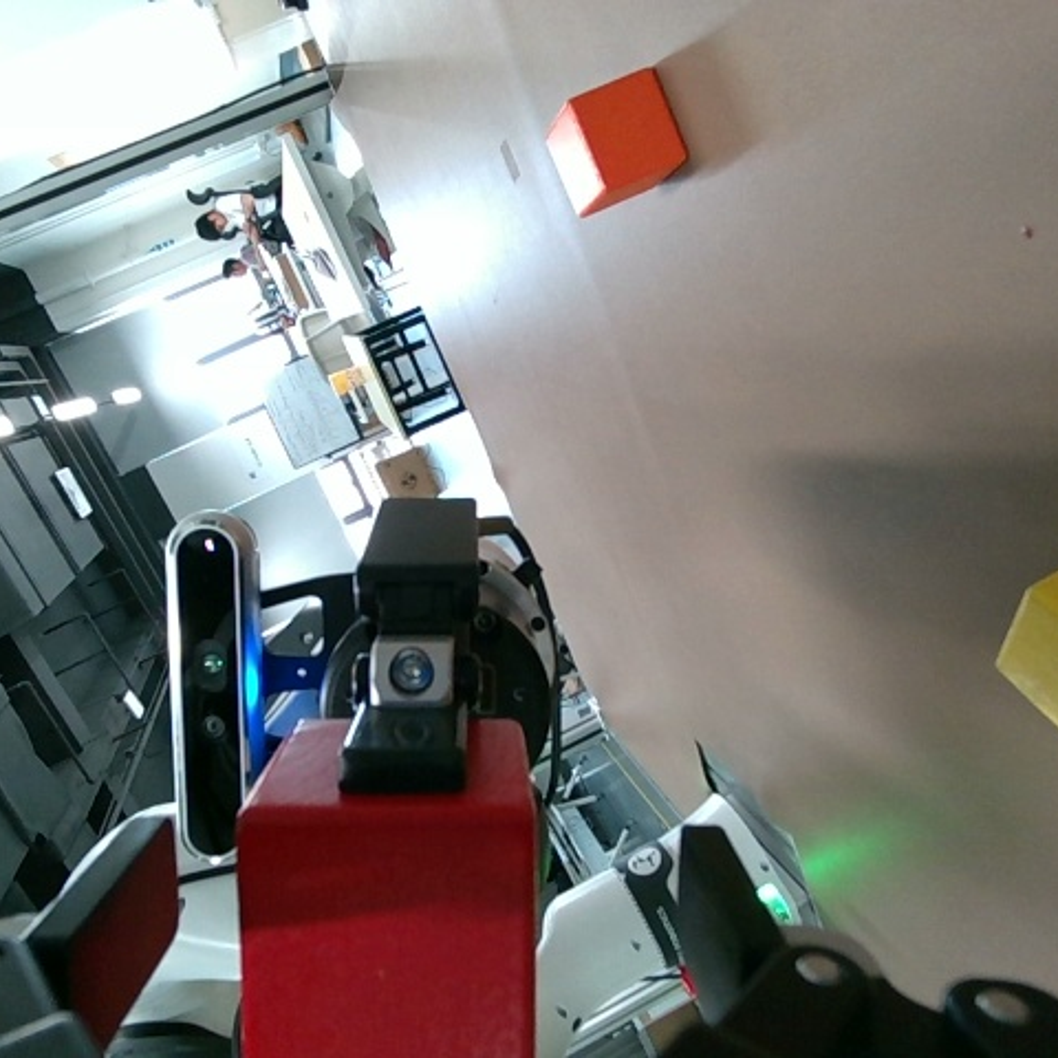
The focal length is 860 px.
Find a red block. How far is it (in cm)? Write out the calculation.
Position in the image: (391, 902)
Endpoints: (239, 889), (534, 889)
Size in pixels = 534 - 239 = 295 px
True size ~ 6.0 cm
Distance from the camera = focal length * true size / size in pixels = 860 * 6.0 / 295 = 17.5 cm
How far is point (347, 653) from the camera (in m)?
0.292
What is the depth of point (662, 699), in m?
0.990
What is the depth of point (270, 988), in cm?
17.3
